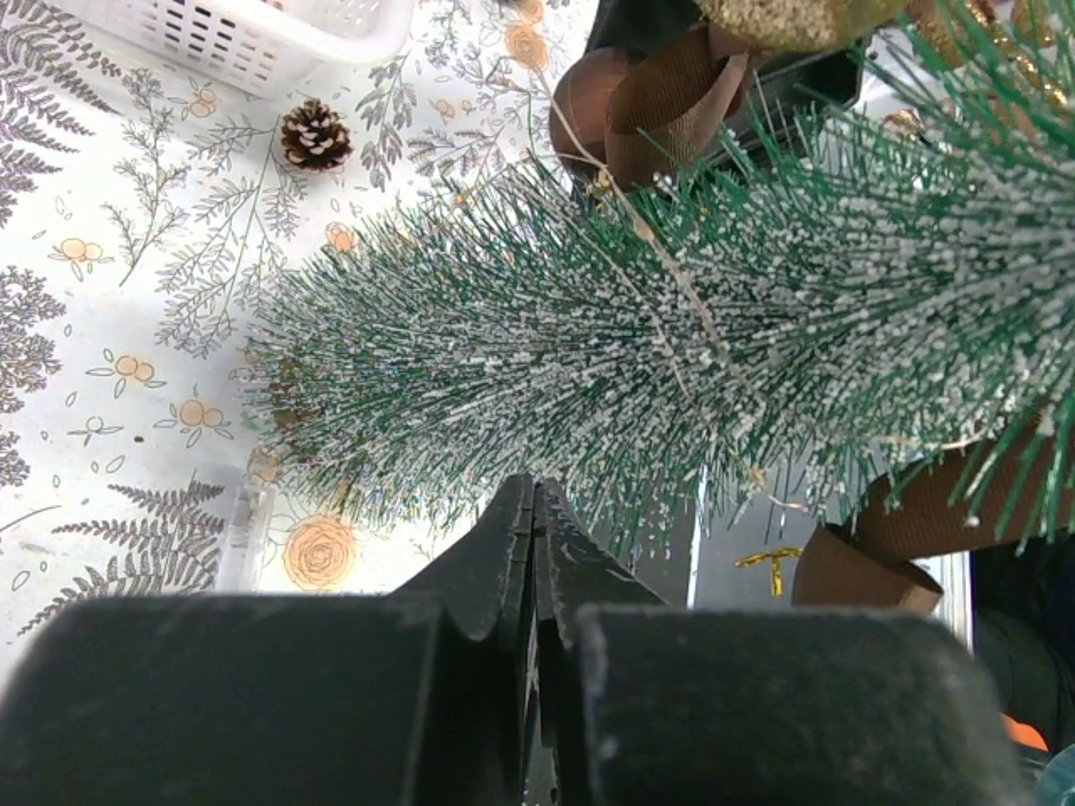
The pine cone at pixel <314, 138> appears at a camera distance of 362 mm.
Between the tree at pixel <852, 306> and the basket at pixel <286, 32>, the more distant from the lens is the basket.
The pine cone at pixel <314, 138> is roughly 38 mm across.
